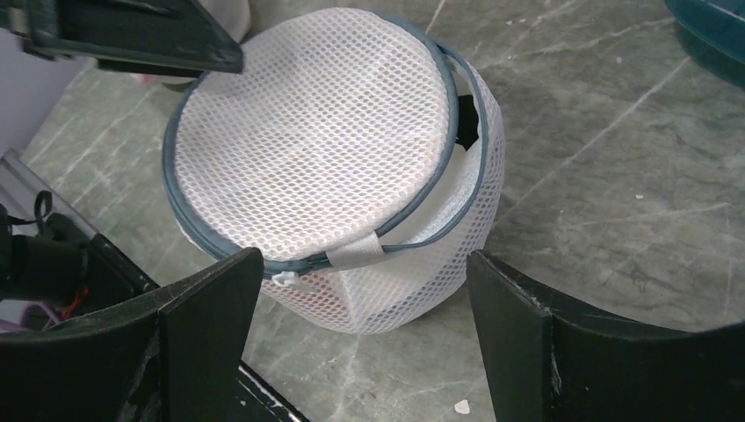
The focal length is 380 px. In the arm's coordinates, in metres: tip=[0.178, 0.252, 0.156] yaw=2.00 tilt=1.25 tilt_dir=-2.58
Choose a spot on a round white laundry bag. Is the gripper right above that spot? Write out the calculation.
Round white laundry bag: pixel (324, 173)
Where the gripper would land: (416, 283)
Gap right in the image: about -0.031 m
Gap up in the image: about 0.050 m
Image right, in the arm's axes = (cos(yaw), sin(yaw)) = (cos(2.00), sin(2.00)) = (-0.416, 0.909)
Image up, in the arm's axes = (-sin(yaw), cos(yaw)) = (-0.909, -0.416)
Move = gap right * image right + gap up * image up = -0.031 * (-0.416, 0.909) + 0.050 * (-0.909, -0.416) = (-0.033, -0.049) m
Goal = tip + move = (0.178, 0.252) + (-0.033, -0.049) = (0.145, 0.203) m
Distance to move = sqrt((-0.033)^2 + (-0.049)^2) = 0.059 m
Lined up (within 0.02 m)? 0.059 >= 0.02, so no
